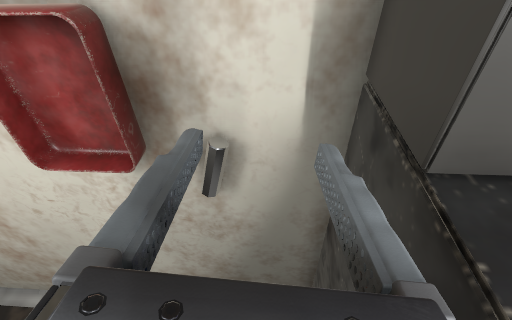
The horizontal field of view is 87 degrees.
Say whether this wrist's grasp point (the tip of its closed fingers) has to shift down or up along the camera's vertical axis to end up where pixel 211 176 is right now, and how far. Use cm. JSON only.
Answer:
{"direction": "down", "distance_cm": 3.1}

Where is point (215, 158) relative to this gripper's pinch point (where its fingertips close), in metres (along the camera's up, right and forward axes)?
(-0.005, -0.057, 0.195)

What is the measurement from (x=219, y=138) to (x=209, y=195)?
0.318 ft

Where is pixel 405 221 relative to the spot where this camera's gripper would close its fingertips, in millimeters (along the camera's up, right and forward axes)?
(-54, 111, 36)

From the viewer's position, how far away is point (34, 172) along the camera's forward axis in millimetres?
449

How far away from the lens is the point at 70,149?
40.5 centimetres

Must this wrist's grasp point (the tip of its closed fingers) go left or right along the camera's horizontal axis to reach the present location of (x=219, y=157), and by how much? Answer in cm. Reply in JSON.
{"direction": "left", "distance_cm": 5.2}

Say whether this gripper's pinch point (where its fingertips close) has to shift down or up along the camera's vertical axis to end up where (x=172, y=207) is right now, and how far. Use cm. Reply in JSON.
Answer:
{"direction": "down", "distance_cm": 2.7}

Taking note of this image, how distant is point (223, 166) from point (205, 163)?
0.03 meters

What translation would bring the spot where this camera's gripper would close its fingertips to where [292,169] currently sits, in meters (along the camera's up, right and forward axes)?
(-0.022, 0.053, 0.239)

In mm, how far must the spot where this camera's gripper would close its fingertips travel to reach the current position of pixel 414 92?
124

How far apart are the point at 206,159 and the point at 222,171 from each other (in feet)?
0.10

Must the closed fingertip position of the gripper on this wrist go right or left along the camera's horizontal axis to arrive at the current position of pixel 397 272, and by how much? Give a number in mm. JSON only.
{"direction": "right", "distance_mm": 40}

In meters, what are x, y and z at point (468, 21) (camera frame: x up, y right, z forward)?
(0.073, 0.113, 0.143)

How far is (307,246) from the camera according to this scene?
0.54 metres

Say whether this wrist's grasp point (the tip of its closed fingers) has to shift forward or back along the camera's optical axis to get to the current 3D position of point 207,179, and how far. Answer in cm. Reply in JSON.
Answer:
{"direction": "forward", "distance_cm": 22.5}

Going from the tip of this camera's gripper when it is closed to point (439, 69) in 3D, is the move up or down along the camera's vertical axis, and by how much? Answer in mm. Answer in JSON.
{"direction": "up", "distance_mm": 49}

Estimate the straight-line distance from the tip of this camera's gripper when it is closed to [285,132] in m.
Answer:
0.20

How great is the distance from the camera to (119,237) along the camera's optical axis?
3.17 inches

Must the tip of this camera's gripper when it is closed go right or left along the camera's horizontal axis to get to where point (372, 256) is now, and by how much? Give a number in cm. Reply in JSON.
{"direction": "right", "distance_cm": 3.5}
